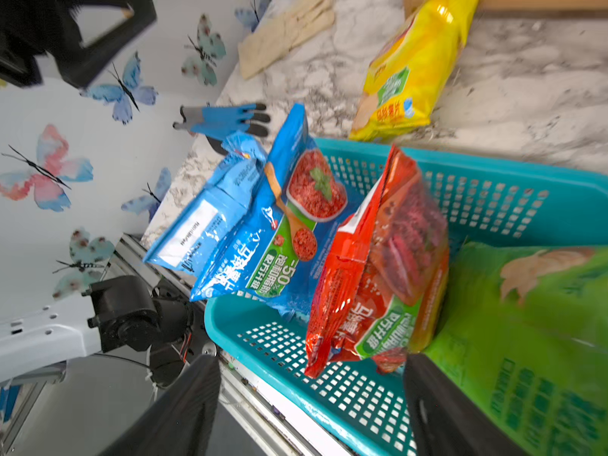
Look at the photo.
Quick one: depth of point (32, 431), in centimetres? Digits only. 53.8
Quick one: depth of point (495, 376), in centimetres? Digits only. 16.3
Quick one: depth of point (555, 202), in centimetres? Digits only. 22.3
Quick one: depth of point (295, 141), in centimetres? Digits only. 20.3
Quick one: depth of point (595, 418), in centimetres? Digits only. 11.5
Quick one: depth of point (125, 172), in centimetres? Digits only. 58.5
